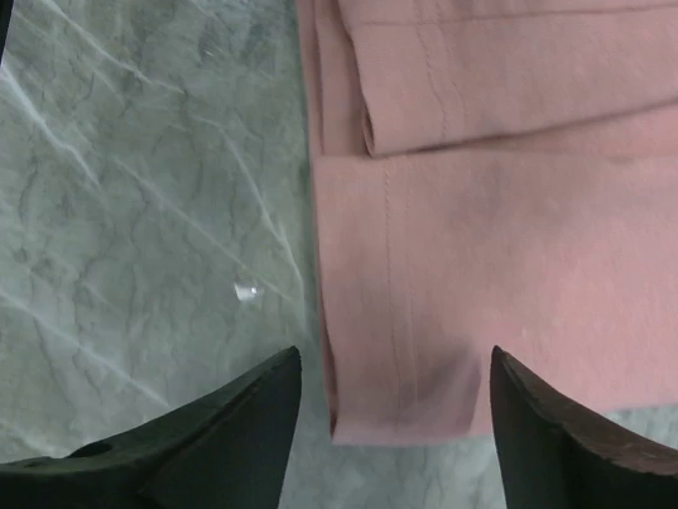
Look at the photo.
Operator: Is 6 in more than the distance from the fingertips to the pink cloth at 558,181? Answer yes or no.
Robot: yes
